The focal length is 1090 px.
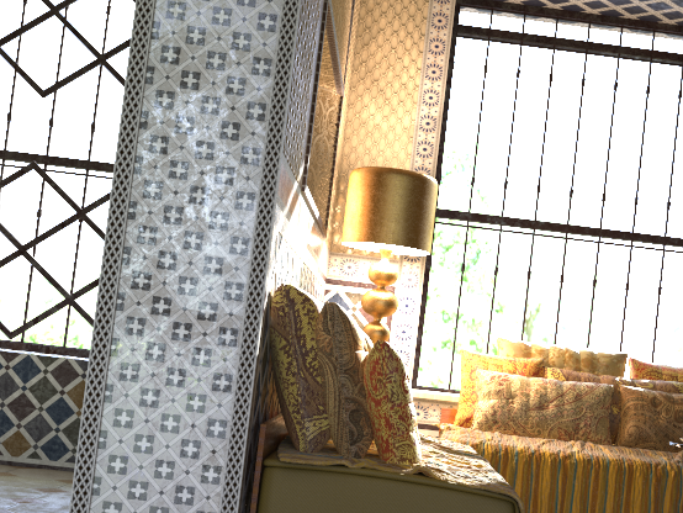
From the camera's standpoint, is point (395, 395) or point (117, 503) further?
point (395, 395)

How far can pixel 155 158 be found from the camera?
486 cm

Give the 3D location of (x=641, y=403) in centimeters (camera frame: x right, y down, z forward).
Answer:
(250, 123, 886)

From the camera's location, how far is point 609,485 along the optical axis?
27.0 feet

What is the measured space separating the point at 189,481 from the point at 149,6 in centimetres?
206

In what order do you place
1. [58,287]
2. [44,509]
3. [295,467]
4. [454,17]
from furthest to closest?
[454,17] > [58,287] > [44,509] > [295,467]

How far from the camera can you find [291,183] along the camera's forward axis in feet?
18.8

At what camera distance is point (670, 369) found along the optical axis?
9.47m

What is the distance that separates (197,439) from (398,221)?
4.22 metres

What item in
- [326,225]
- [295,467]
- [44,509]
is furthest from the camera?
[326,225]

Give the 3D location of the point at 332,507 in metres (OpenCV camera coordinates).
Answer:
(-0.04, 1.17, 5.05)

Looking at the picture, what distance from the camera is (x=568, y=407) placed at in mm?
8820

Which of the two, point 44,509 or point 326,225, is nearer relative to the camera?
point 44,509

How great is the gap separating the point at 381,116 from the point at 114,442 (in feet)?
18.8

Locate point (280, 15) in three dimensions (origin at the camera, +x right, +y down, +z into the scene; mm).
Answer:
(-260, -1048, 4874)

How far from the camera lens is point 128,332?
15.7 ft

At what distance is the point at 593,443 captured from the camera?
8.84 metres

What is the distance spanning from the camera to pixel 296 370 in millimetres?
5358

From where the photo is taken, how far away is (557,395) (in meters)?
8.87

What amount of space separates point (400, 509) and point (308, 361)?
2.84 ft

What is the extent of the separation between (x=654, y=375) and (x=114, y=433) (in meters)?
5.98

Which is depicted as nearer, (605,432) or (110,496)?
(110,496)

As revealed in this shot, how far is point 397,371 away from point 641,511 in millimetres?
3835
